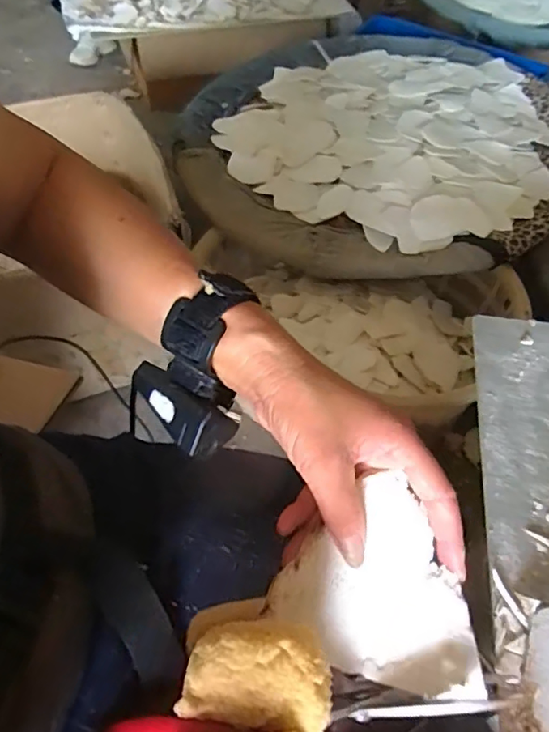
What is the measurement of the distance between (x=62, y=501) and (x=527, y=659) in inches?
12.35

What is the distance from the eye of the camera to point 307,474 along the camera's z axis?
11.04 inches

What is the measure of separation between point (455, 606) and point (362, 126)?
110.2 centimetres

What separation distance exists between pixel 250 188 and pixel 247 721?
102.9cm

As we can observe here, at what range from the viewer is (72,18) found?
1692mm

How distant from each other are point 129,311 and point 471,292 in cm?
82.6

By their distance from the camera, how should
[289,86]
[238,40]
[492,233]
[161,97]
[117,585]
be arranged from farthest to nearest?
[161,97], [238,40], [289,86], [492,233], [117,585]

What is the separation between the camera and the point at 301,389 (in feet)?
0.92

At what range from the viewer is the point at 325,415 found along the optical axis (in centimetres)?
27.9

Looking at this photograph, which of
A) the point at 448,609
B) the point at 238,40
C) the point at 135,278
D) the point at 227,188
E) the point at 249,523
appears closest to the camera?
the point at 448,609

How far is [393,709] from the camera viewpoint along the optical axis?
0.26 m

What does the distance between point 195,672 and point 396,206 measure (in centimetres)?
90.8

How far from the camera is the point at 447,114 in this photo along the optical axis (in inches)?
45.10

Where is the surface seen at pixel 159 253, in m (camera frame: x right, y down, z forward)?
(-0.064, -0.066, 0.319)

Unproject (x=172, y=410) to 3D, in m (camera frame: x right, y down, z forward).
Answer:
(-0.059, 0.025, 0.335)

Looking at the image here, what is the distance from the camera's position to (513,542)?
38.8 cm

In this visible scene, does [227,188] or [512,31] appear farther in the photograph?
[512,31]

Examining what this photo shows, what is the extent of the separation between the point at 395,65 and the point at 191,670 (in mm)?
1493

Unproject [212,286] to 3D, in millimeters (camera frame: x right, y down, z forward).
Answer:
(-32, -44, 296)

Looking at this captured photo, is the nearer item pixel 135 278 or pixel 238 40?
pixel 135 278

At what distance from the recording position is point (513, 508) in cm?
40.4

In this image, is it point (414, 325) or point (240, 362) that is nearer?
point (240, 362)

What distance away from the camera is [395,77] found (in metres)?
1.33
